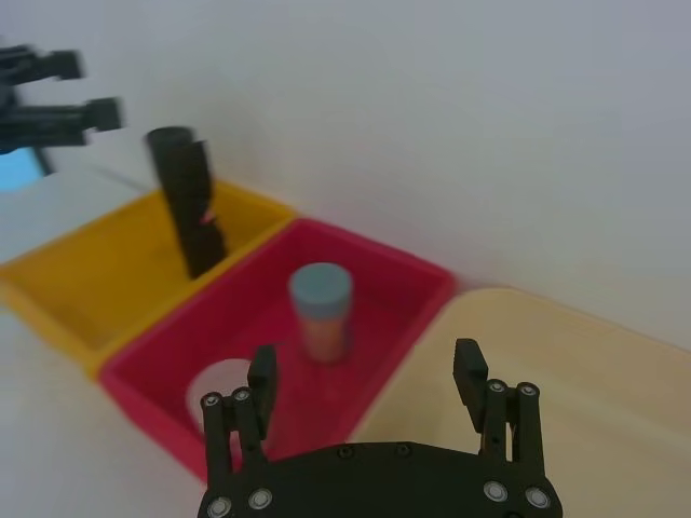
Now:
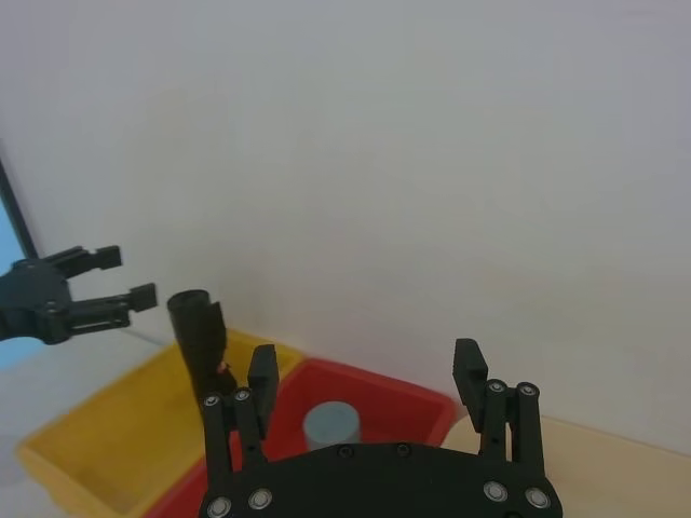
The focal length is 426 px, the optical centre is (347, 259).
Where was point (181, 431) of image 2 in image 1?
[162, 278]
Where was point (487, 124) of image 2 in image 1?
out of view
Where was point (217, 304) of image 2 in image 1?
[201, 144]
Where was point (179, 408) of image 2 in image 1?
[161, 256]
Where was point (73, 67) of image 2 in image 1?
out of view
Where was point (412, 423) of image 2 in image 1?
[405, 293]
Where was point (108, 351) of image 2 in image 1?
[88, 192]
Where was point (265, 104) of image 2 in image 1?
out of view
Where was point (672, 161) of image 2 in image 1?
out of view
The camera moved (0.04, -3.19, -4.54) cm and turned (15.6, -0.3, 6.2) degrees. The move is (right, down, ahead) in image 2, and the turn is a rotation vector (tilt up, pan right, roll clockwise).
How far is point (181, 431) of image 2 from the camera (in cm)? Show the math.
In image 1: (162, 278)
Lens distortion: small
With the camera's turn undone = (162, 278) rotated by (-15.6, 0.3, -6.2) degrees = (164, 420)
Parallax in x = 164 - 181 = -17 px
Pixels from centre = 164 - 347 = -183 px
Depth = (focal length × move right - pixels from centre × move ahead) / parallax = (426 × 0.04 - (-183) × (-4.54)) / (-17) = (17.04 - 830.82) / (-17) = -813.78 / (-17) = 47.9 cm
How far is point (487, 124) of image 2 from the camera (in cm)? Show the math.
In image 1: out of view, so can't triangulate
Depth by eye ≈ 30.6 cm
